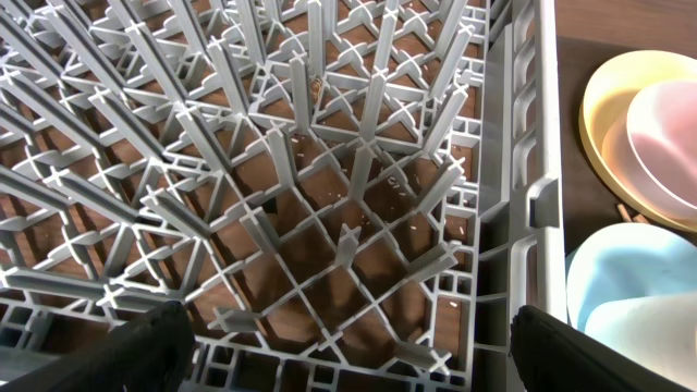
> Along the approach axis only, how far from the fingertips to the grey dish rack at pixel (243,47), in metres?
0.270 meters
> Identify whether the end effector should move up or down in the wrist image to point at the grey dish rack.
up
> State the lateral offset of the grey dish rack with respect to the gripper tips. I need it in metres.
0.097 meters to the left
> In which lateral direction, left or right, does the yellow plate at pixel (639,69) sit relative to the gripper?
right
